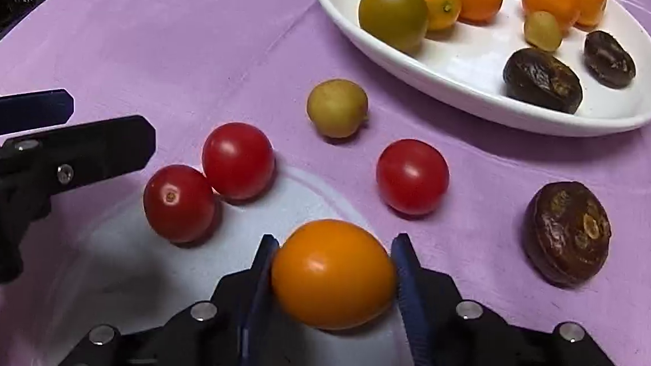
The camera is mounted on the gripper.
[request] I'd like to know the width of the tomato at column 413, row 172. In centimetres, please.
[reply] Roughly 2.7 cm.
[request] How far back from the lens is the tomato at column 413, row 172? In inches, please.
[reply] The depth is 4.9 in.
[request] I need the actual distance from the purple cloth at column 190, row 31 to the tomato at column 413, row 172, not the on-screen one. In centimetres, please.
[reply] Straight line: 19.5 cm.
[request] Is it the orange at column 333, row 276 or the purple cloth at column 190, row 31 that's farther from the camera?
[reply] Farther: the purple cloth
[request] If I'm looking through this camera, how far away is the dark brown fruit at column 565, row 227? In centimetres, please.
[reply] Somewhere near 10.6 cm.
